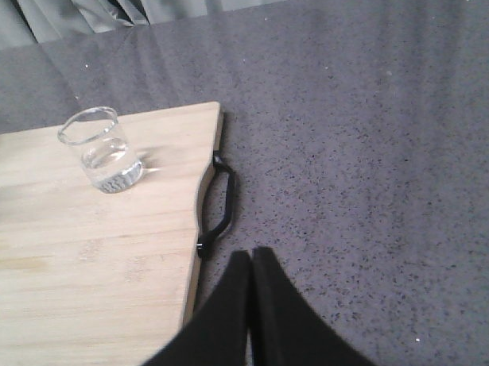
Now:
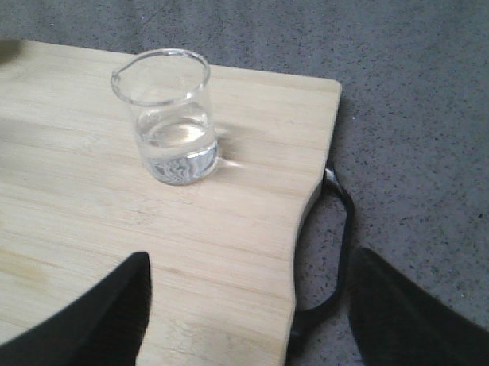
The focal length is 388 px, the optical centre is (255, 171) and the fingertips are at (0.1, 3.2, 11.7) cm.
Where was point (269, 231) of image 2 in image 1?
[179, 199]
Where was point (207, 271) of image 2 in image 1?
[144, 230]
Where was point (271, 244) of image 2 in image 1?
[181, 204]
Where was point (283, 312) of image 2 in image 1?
[191, 235]
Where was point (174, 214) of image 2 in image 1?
[119, 208]
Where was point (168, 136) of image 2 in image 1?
[104, 161]
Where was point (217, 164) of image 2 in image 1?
[143, 173]
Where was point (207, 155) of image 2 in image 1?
[134, 169]
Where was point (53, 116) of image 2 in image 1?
[26, 177]
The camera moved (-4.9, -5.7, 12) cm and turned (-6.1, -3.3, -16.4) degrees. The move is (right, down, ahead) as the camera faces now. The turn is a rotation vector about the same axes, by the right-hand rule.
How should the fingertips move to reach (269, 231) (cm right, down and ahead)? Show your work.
In image 1: (179, 199)
Lens distortion: small
With the camera's turn undone = (179, 199) rotated by (6.1, 3.3, 16.4) degrees = (203, 139)
Disparity in y = 139 - 231 = -92 px
Pixels from centre = 139 - 171 = -32 px
Depth = (focal length × move down - pixels from centre × move ahead) / disparity = (388 × (-5.7) - (-32) × 12) / (-92) = (-2211.6 - (-384)) / (-92) = -1827.6 / (-92) = 19.9 cm
Right of the camera = (x - centre x) × depth / focal length = (269 - 255) × 19.9 / 388 = 0.7 cm
Down from the camera = (y - centre y) × depth / focal length = (231 - 171) × 19.9 / 388 = 3.1 cm
From the fingertips = (right, down, depth) - fingertips = (0.7, 3.1, 19.9) - (0.1, 3.2, 11.7) = (0.6, -0.1, 8.2) cm
Between the fingers? no
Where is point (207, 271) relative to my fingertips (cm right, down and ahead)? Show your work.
In image 1: (144, 230)
Lens distortion: small
With the camera's turn undone = (144, 230) rotated by (6.1, 3.3, 16.4) degrees = (162, 158)
Disparity in y = 158 - 271 = -113 px
Pixels from centre = 158 - 171 = -13 px
Depth = (focal length × move down - pixels from centre × move ahead) / disparity = (388 × (-5.7) - (-13) × 12) / (-113) = (-2211.6 - (-156)) / (-113) = -2055.6 / (-113) = 18.2 cm
Right of the camera = (x - centre x) × depth / focal length = (207 - 255) × 18.2 / 388 = -2.3 cm
Down from the camera = (y - centre y) × depth / focal length = (271 - 171) × 18.2 / 388 = 4.7 cm
From the fingertips = (right, down, depth) - fingertips = (-2.3, 4.7, 18.2) - (0.1, 3.2, 11.7) = (-2.4, 1.5, 6.5) cm
Between the fingers? no
